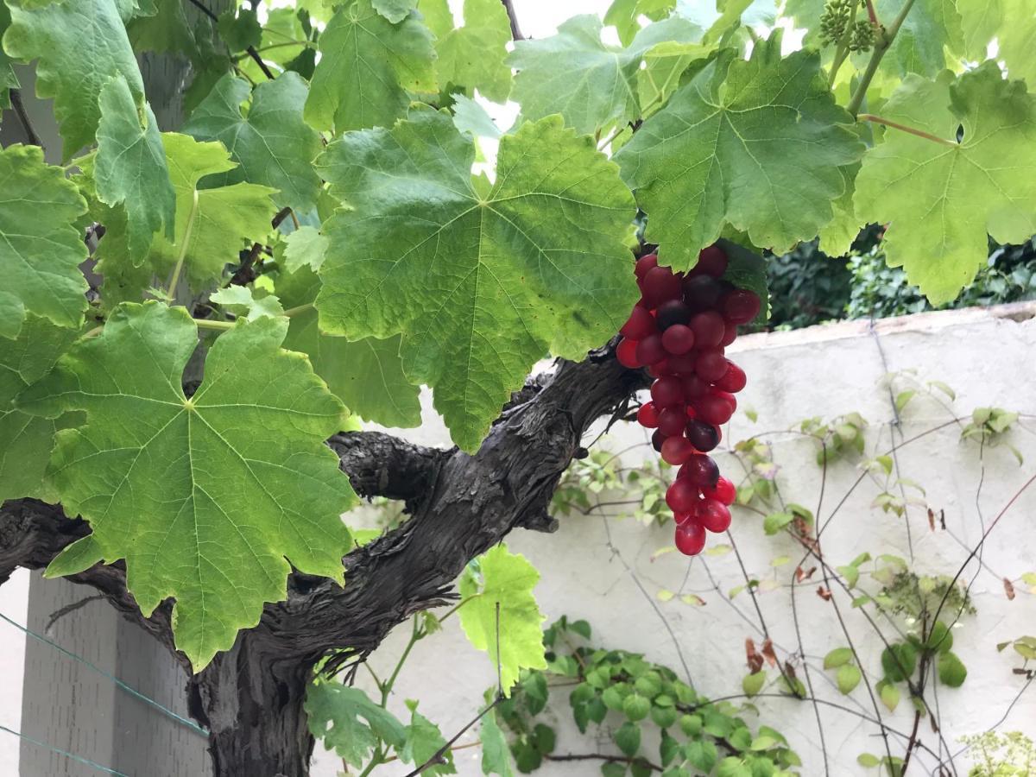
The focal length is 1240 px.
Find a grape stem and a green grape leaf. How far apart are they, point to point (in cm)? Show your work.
Grape stem: at (906, 129), depth ≈ 60.9 cm
Green grape leaf: at (198, 467), depth ≈ 58.3 cm
Offset across the image ≈ 37.6 cm
Depth offset = 60.9 − 58.3 = 2.6 cm
Distance = √(offset across the image² + depth offset²) = √(37.6² + 2.6²) = 37.7 cm
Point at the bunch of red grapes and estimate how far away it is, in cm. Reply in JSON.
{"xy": [689, 380], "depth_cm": 66.7}
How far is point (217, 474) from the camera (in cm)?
58.4
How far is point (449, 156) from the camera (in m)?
0.584
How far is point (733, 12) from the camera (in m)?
0.622
